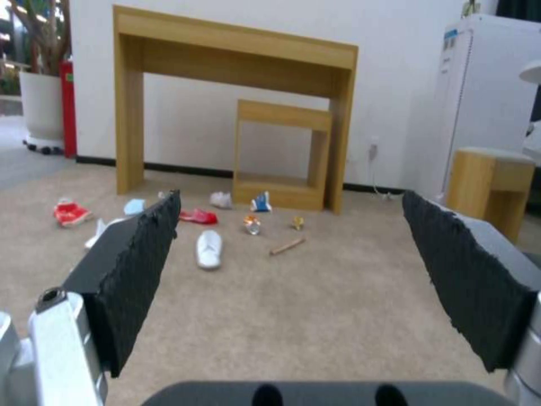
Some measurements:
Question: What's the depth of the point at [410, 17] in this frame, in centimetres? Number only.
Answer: 219.0

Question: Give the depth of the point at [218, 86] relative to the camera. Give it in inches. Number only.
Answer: 83.8

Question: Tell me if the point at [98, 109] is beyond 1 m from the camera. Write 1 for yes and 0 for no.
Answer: 1

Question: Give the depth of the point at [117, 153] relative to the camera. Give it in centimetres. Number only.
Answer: 152.6

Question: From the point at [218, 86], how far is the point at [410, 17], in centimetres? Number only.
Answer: 162.2

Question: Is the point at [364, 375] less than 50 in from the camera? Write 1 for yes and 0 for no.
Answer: 1

